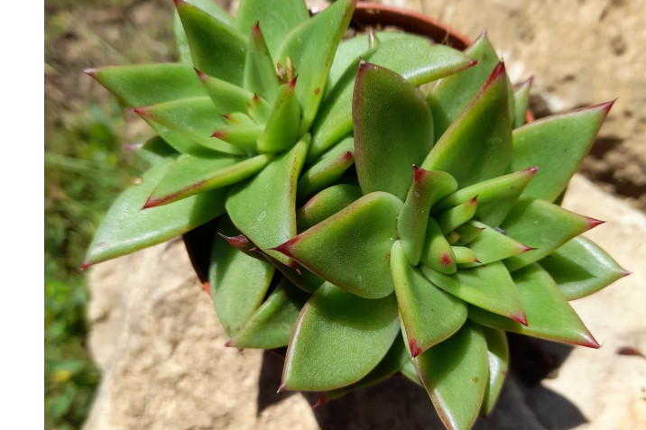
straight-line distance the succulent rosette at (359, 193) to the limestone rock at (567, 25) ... 5.1 inches.
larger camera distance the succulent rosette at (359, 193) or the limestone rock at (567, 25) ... The limestone rock.
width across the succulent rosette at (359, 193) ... 4.1 inches.
